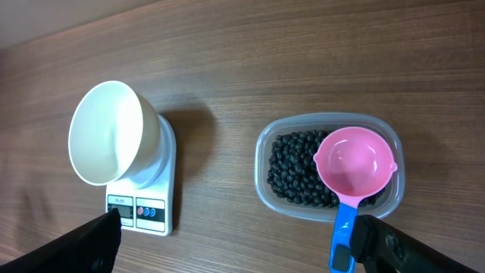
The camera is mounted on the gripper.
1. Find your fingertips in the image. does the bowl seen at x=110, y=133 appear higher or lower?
Higher.
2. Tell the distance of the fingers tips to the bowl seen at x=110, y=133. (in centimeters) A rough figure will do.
About 43 cm.
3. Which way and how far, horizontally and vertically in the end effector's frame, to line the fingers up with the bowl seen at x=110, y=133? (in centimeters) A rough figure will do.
24 cm left and 11 cm down.
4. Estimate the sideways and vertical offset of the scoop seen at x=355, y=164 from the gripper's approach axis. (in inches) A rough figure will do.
5 in right and 3 in down.
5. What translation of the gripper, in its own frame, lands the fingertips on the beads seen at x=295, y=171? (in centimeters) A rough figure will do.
7 cm right, 9 cm down and 18 cm forward.
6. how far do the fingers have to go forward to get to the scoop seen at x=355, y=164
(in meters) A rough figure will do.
About 0.17 m.
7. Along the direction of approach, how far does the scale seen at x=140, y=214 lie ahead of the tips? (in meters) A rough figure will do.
About 0.27 m.
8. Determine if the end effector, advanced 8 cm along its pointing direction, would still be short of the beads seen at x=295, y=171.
Yes.
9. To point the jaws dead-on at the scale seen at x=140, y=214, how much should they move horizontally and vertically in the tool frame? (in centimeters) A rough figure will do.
18 cm left and 24 cm down.
